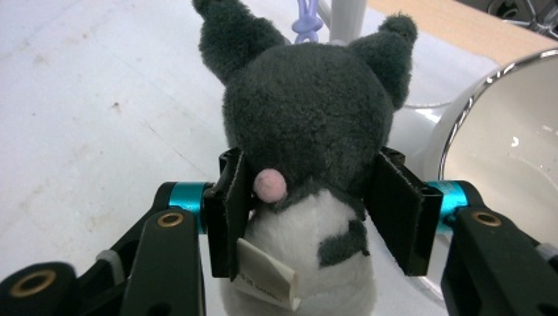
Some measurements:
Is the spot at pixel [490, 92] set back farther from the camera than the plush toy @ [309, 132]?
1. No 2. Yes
2
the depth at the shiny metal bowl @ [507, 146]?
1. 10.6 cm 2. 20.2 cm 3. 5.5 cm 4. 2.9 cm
2
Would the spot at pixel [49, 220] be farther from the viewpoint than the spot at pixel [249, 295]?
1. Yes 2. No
1
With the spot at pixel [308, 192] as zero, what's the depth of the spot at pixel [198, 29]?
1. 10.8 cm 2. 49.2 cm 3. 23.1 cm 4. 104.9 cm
3
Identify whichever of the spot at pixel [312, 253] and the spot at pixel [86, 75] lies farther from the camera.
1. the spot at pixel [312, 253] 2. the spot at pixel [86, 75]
2
